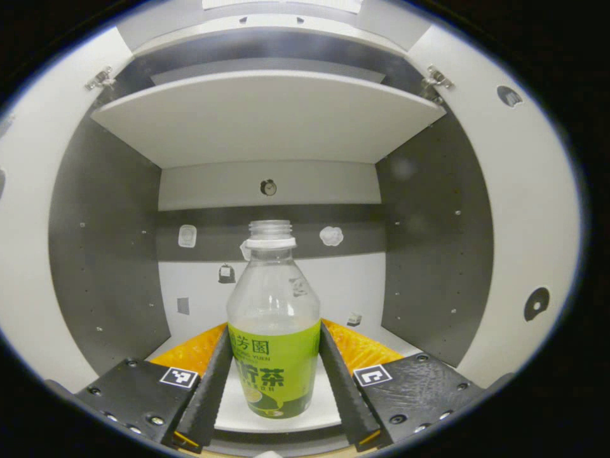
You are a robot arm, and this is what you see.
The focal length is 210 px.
pixel (x=384, y=258) depth estimate:
40.6 centimetres
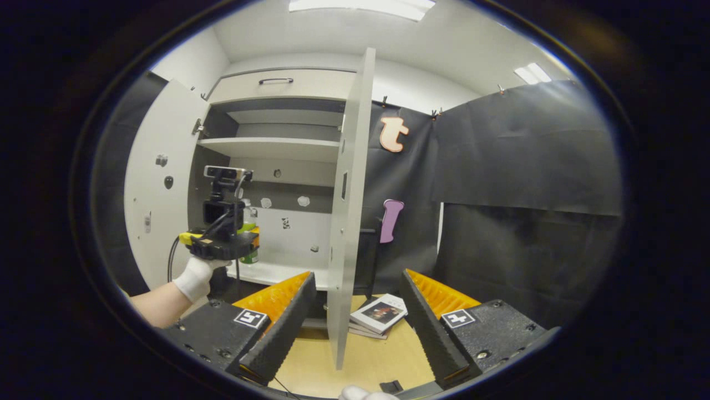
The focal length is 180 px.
pixel (x=415, y=158) depth estimate:
102.5 centimetres
